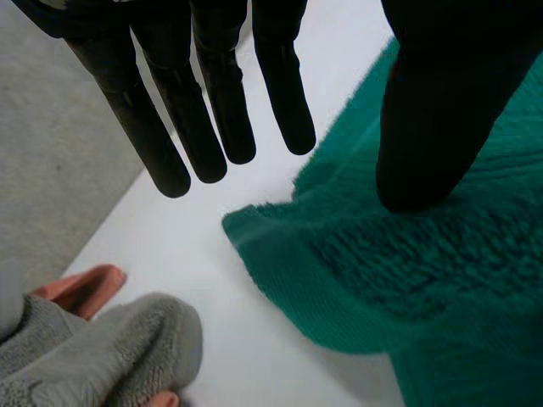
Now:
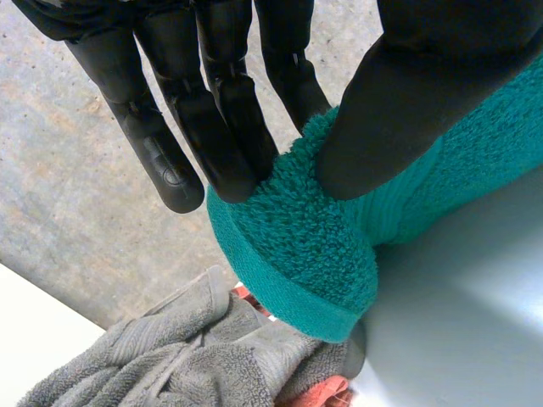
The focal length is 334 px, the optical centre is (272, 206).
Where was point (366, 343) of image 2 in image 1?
[202, 338]
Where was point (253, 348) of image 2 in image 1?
[35, 384]
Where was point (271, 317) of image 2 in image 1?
[94, 317]
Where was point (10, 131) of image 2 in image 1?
out of view
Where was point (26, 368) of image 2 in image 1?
out of view
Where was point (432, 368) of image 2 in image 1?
[277, 358]
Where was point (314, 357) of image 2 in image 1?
[133, 373]
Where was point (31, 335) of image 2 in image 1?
out of view
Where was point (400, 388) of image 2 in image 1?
[242, 389]
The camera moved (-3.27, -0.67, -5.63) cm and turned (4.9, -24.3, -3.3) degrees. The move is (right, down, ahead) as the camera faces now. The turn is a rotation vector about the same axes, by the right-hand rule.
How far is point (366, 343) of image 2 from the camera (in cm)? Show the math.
Same point in image 1: (202, 338)
Lens distortion: small
With the camera's turn undone = (202, 338) rotated by (-4.9, 24.3, 3.3) degrees = (337, 372)
Shift in x = 337 − 366 = -29 px
Pixels from centre = 337 − 272 = 65 px
Depth = (focal length × move right − pixels from centre × move ahead) ÷ shift = (334 × (-3.27) − 65 × (-5.63)) ÷ (-29) = (-1092.18 − (-365.95)) ÷ (-29) = -726.23 ÷ (-29) = 25.0 cm
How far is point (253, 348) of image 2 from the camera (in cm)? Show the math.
Same point in image 1: (35, 384)
Lens distortion: small
With the camera's turn undone = (35, 384) rotated by (-4.9, 24.3, 3.3) degrees = (193, 378)
Shift in x = 193 − 253 = -60 px
Pixels from centre = 193 − 272 = -79 px
Depth = (focal length × move right − pixels from centre × move ahead) ÷ shift = (334 × (-3.27) − (-79) × (-5.63)) ÷ (-60) = (-1092.18 − 444.77) ÷ (-60) = -1536.95 ÷ (-60) = 25.6 cm
